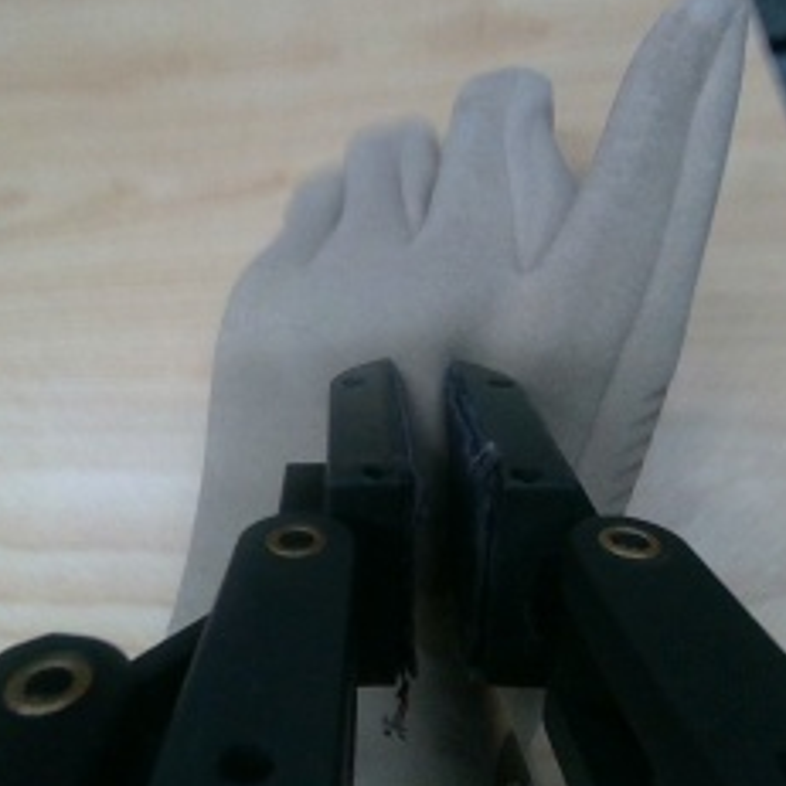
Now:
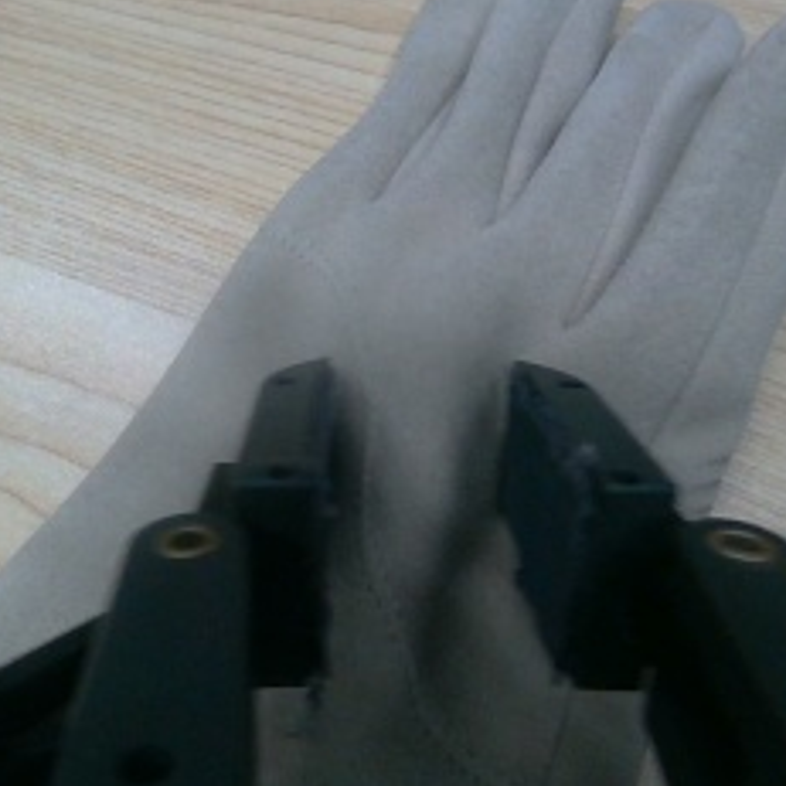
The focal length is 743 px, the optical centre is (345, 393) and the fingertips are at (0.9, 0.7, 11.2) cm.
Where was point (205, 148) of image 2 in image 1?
[146, 333]
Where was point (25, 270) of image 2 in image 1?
[47, 476]
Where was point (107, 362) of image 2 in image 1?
[131, 522]
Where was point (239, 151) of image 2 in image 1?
[172, 326]
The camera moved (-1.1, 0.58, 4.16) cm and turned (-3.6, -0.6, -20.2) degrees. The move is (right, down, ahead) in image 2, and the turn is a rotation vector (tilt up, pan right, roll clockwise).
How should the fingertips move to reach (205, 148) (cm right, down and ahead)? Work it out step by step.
Match in image 1: (146, 333)
Lens distortion: small
Corrected for the turn = (146, 333) rotated by (3.6, 0.6, 20.2) degrees = (194, 222)
Shift in y = 222 - 148 = 74 px
Pixels from centre = 222 - 393 = -171 px
Depth = (focal length * move down - pixels from centre * move ahead) / shift = (743 * 0.58 - (-171) * 4.16) / 74 = (430.94 - (-711.36)) / 74 = 1142.3 / 74 = 15.4 cm
Right of the camera = (x - centre x) * depth / focal length = (205 - 345) * 15.4 / 743 = -2.9 cm
Down from the camera = (y - centre y) * depth / focal length = (148 - 393) * 15.4 / 743 = -5.1 cm
From the fingertips = (right, down, depth) - fingertips = (-2.9, -5.1, 15.4) - (0.9, 0.7, 11.2) = (-3.8, -5.8, 4.2) cm
Would closing now pinch that exact spot? no
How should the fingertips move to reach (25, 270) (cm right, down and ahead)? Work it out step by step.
Match in image 1: (47, 476)
Lens distortion: small
Corrected for the turn = (47, 476) rotated by (3.6, 0.6, 20.2) degrees = (54, 324)
Shift in y = 324 - 270 = 54 px
Pixels from centre = 324 - 393 = -69 px
Depth = (focal length * move down - pixels from centre * move ahead) / shift = (743 * 0.58 - (-69) * 4.16) / 54 = (430.94 - (-287.04)) / 54 = 717.98 / 54 = 13.3 cm
Right of the camera = (x - centre x) * depth / focal length = (25 - 345) * 13.3 / 743 = -5.7 cm
Down from the camera = (y - centre y) * depth / focal length = (270 - 393) * 13.3 / 743 = -2.2 cm
From the fingertips = (right, down, depth) - fingertips = (-5.7, -2.2, 13.3) - (0.9, 0.7, 11.2) = (-6.6, -2.9, 2.1) cm
Would closing now pinch that exact spot? no
